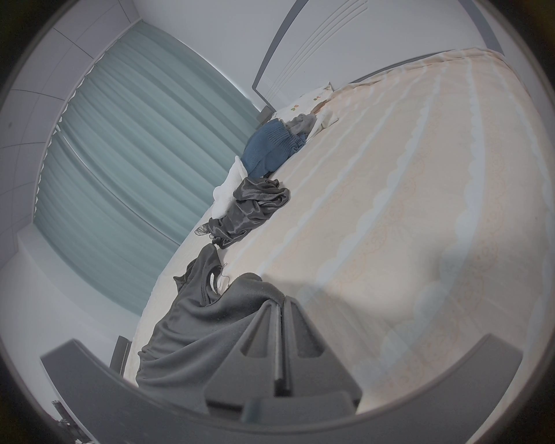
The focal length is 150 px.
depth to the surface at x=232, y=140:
140.0 cm.
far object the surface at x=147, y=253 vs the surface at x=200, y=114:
The surface at x=147, y=253.
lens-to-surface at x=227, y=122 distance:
131.8 cm.
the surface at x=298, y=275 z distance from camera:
14.2 cm.
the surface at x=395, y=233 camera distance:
9.7 cm.
